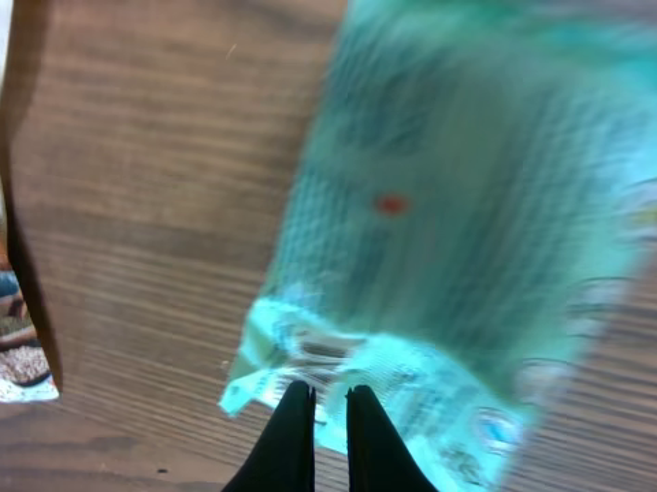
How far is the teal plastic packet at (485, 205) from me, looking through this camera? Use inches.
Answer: 4.2 in
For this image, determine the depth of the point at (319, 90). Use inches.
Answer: 4.5 in
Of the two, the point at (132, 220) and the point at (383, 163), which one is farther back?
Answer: the point at (132, 220)
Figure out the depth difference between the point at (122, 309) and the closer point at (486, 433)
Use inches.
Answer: 1.3 in
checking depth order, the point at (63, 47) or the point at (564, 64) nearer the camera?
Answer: the point at (564, 64)
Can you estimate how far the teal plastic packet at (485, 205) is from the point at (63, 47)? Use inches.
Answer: 5.1 in
